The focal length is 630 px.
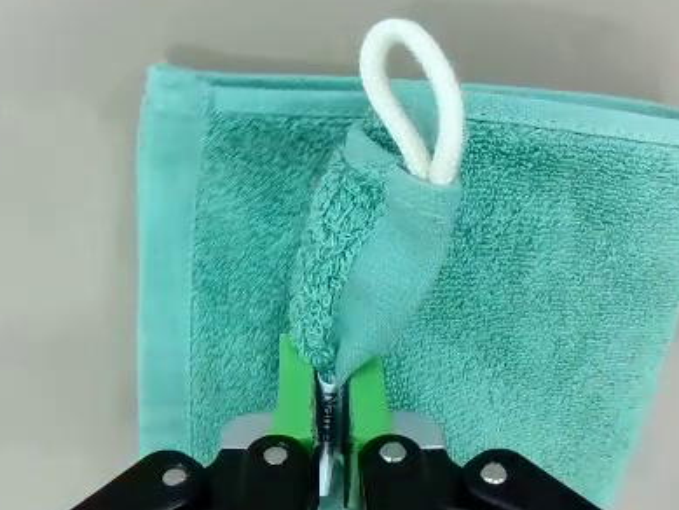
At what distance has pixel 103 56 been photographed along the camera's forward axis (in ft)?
0.584

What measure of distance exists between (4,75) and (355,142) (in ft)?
0.412

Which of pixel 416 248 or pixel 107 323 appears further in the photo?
pixel 107 323

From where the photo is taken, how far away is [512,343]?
0.573ft

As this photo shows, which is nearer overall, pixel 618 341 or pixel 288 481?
pixel 288 481

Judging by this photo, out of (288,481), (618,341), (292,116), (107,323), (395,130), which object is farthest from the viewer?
(107,323)

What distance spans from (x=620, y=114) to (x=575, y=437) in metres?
0.102

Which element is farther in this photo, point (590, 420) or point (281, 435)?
point (590, 420)

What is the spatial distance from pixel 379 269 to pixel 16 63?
136 millimetres

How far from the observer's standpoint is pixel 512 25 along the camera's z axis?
0.594 feet

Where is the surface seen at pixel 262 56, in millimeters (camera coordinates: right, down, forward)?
(-23, -59, 181)

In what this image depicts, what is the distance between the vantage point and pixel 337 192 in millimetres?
128

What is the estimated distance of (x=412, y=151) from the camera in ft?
0.410

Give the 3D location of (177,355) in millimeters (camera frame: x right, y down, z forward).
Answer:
(-43, 27, 164)

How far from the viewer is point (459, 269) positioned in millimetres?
165

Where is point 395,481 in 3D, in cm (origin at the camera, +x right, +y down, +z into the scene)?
(1.0, 3.8, 10.1)

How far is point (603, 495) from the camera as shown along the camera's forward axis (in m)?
0.202

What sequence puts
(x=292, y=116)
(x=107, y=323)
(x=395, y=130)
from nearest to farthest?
(x=395, y=130)
(x=292, y=116)
(x=107, y=323)

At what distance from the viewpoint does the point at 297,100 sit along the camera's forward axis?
0.477ft

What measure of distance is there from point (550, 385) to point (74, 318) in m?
0.162

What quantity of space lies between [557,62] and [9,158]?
0.594ft

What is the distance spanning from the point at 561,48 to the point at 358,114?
0.082 meters

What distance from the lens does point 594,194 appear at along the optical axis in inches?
6.25
